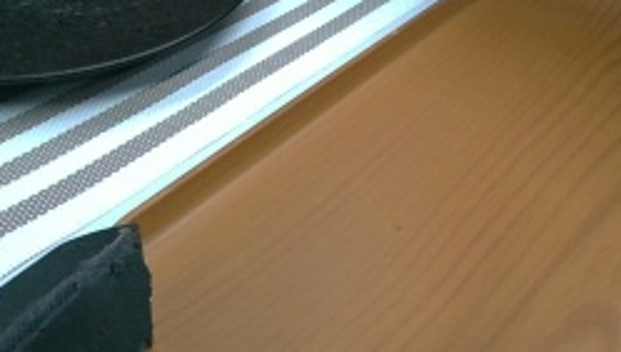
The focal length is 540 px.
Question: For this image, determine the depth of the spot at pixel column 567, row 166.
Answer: 0.22 m.

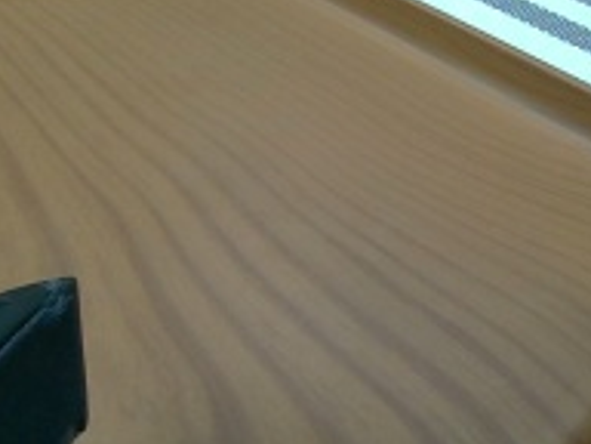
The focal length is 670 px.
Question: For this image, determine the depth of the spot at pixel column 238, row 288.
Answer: 0.16 m.

